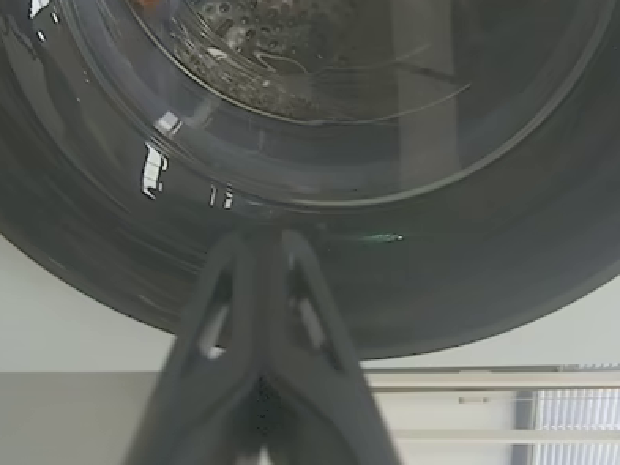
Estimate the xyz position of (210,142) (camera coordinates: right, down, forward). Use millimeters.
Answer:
(-59, -53, 460)

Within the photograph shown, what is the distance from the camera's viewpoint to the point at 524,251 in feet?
1.407

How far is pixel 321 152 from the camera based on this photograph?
453 millimetres

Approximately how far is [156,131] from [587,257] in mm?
250

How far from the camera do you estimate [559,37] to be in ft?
1.270

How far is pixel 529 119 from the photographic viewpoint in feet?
1.335

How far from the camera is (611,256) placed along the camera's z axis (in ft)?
1.360

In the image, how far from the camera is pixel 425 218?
0.437 meters

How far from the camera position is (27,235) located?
1.408 ft

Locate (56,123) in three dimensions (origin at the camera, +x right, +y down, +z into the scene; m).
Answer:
(-0.139, -0.059, 0.414)

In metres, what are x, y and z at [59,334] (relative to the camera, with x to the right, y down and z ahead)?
(-0.174, 0.071, 0.546)

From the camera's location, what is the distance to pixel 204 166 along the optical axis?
0.455m

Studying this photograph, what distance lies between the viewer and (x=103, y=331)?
54.1 cm

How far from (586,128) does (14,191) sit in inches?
11.97

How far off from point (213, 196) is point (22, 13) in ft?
0.481
